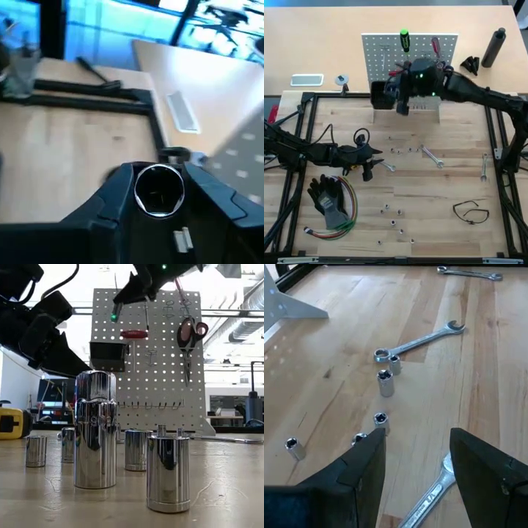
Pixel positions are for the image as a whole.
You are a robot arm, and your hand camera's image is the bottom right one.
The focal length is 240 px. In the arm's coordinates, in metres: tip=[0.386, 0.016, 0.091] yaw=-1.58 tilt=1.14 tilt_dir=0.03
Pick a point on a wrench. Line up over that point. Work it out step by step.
Wrench: at (429, 493)
Spot straight below the gripper: (424, 513)
Error right in the picture ≈ 0.005 m
Error up in the picture ≈ 0.015 m
Picture right, in the arm's axes = (cos(yaw), sin(yaw)) = (cos(-1.58), sin(-1.58)) = (-0.009, -1.000)
Picture up, in the arm's axes = (-sin(yaw), cos(yaw)) = (1.000, -0.009)
Move = error right × picture right + error up × picture up = 0.005 × (-0.009, -1.000) + 0.015 × (1.000, -0.009) = (0.015, -0.005) m
Target = tip + move = (0.386, 0.016) + (0.015, -0.005) = (0.401, 0.011) m
Distance to move = √(0.015² + (-0.005)²) = 0.016 m
Lined up before the move (within 0.02 m)? 0.016 < 0.02, so yes
